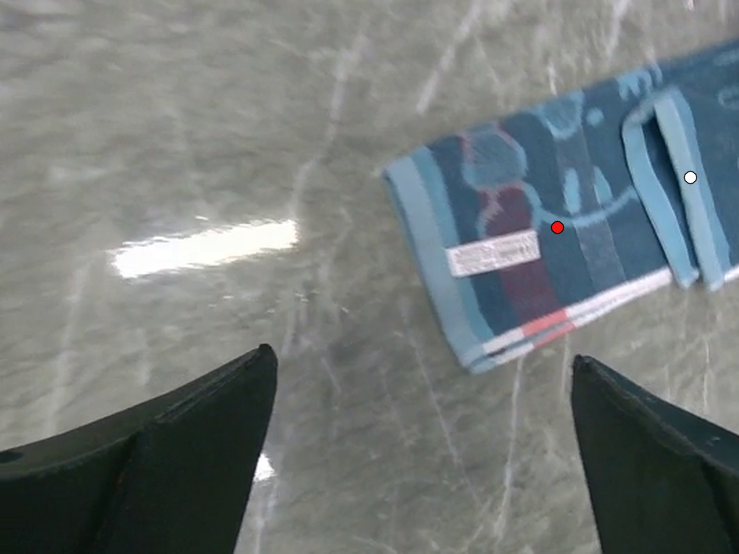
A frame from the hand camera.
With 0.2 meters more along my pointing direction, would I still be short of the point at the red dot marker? No.
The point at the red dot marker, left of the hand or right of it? Right.
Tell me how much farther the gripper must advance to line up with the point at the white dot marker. 0.180 meters.
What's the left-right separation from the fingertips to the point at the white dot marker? 0.150 meters to the right.
